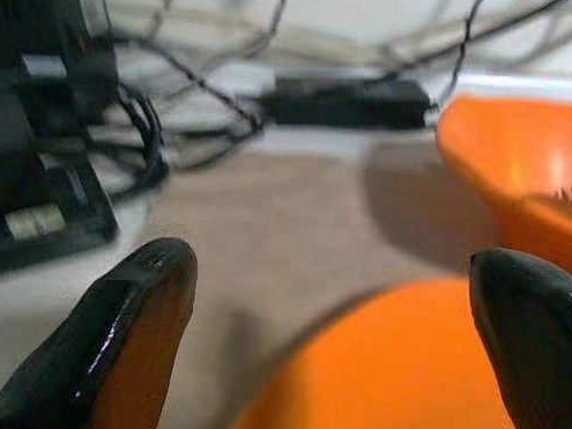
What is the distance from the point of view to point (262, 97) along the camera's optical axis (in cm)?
40.3

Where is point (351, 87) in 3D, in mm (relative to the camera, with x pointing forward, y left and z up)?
(395, -56, 106)

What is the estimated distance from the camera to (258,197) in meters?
0.300

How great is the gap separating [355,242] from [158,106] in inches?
8.91

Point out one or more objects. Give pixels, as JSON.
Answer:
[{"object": "plate", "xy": [406, 411]}]

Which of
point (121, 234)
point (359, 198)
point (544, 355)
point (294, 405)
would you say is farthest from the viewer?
point (359, 198)

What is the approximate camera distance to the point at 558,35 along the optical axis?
419 millimetres

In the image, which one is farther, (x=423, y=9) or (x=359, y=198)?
(x=423, y=9)

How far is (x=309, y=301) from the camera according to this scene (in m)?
0.220

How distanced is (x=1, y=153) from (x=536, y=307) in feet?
0.678

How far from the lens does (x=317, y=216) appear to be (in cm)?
28.3

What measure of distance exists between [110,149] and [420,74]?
0.894ft

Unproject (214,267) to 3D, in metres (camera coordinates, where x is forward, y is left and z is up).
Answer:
(0.240, 0.036, -0.028)

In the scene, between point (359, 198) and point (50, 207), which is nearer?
point (50, 207)

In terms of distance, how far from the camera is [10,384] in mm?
61

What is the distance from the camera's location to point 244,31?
0.421 meters

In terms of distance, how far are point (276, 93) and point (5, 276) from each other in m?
0.252

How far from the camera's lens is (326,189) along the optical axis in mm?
312
